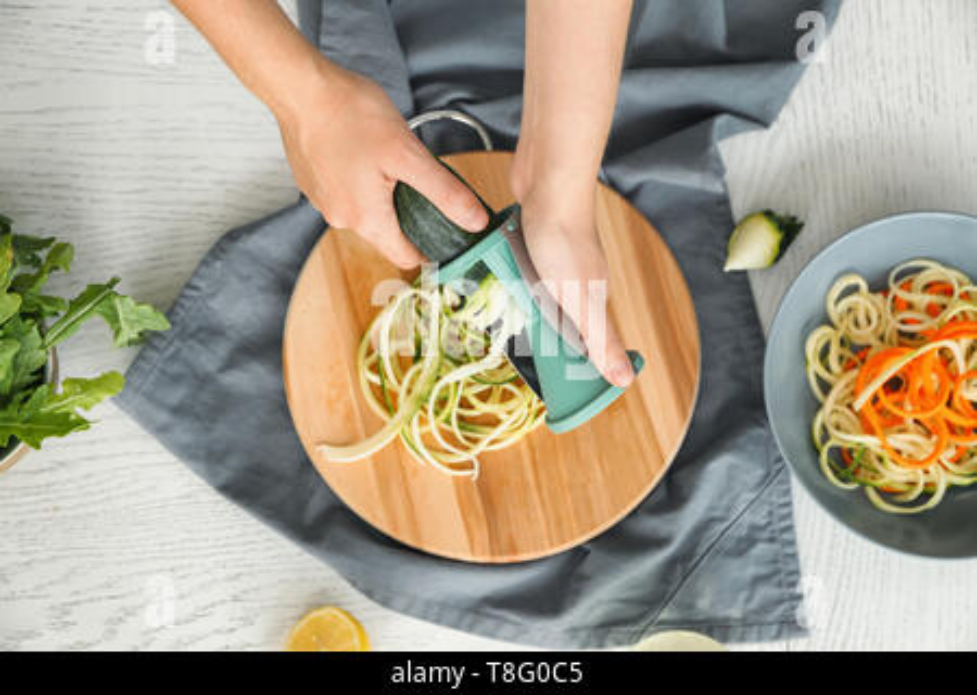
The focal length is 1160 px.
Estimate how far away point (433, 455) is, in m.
0.87
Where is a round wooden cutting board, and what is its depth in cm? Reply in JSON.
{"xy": [543, 461], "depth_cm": 87.1}
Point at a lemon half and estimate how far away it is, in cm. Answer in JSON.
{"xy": [328, 633], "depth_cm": 89.5}
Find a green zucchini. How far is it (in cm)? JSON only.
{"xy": [435, 224], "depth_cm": 77.9}
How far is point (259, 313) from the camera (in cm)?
91.4
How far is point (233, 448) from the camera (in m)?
0.91
